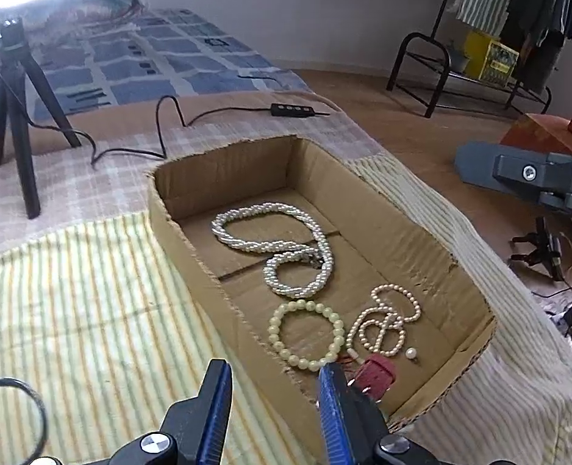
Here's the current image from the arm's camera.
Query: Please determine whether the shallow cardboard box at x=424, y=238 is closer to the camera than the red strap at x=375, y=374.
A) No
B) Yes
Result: A)
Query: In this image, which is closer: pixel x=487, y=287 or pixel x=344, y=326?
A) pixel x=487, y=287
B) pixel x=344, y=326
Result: B)
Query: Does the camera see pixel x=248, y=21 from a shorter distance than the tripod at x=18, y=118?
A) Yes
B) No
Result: B)
